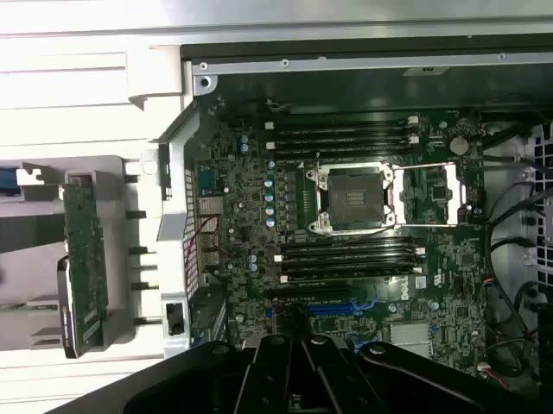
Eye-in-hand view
[request] Could you estimate how far the spot at [204, 278] is from the camera? In m, please. Reply in plain English.
[reply] The depth is 0.332 meters.
[request] The spot at [495, 354] and the spot at [195, 159]: distance? In m, please. Reply in plain English.
[reply] It's about 0.384 meters.
[request] Where along the depth axis is the spot at [301, 29], counting from the camera? In m, please. Reply in plain English.
[reply] Roughly 0.374 meters.
[request] In this image, is the spot at [107, 134] over 0.9 meters away from the camera? (Y/N)
[reply] N
[request] How far away does the spot at [495, 354] sit from the point where this was shot? In m, please. Reply in plain English.
[reply] That's 0.371 meters.
[request] What depth would a depth sensor at the camera report for the spot at [374, 72]? In m, please. Reply in plain English.
[reply] 0.220 meters or so.
[request] The spot at [195, 159] — depth? In m, please. Reply in plain English.
[reply] Approximately 0.329 meters.
[request] Depth of the spot at [99, 213] from the viewer? In m, please. Reply in plain English.
[reply] It's 0.368 meters away.
